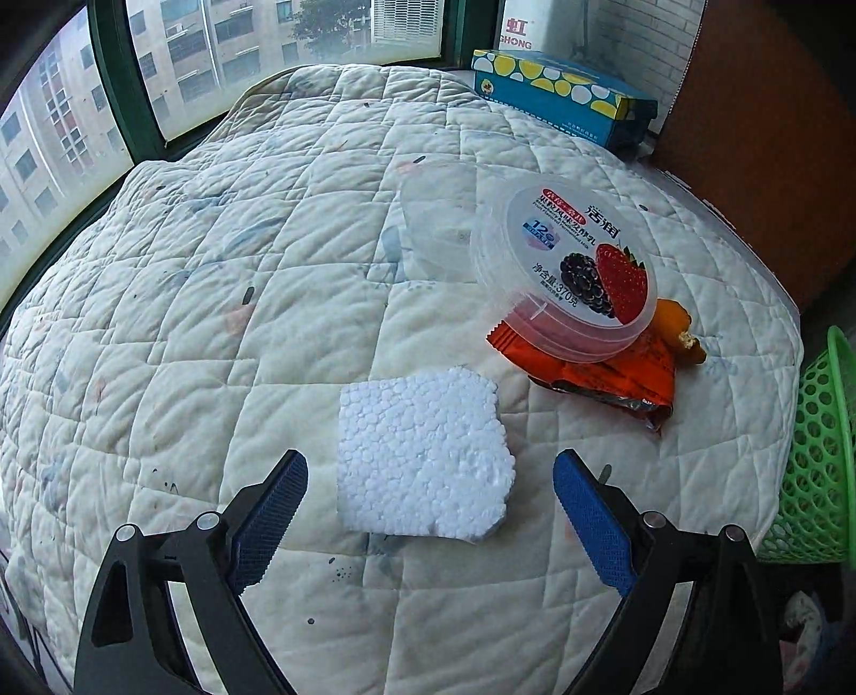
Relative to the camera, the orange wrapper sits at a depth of 13 cm.
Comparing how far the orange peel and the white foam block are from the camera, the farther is the orange peel.
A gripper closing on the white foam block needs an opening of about 6 cm.
